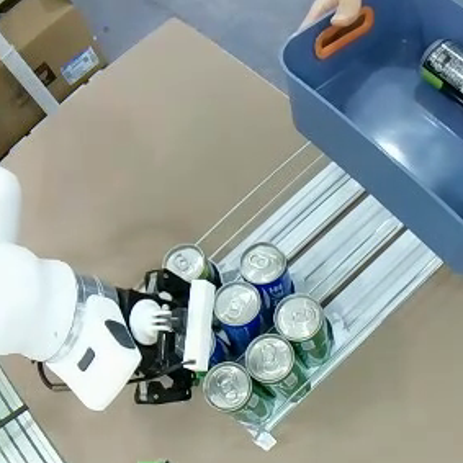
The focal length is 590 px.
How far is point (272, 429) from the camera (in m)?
0.724
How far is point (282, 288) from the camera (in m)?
0.653
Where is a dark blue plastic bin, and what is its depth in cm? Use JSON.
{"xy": [462, 187], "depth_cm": 57.4}
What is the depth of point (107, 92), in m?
0.913
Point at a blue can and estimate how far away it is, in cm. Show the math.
Position in the image: (262, 267)
Edges: (254, 285), (287, 262)
Apparent size = √((287 - 254)² + (285 - 262)²) = 40 px
Physical size ≈ 4.6 cm
Depth = focal length × physical size / apparent size = 590 × 4.6 / 40 = 67.8 cm
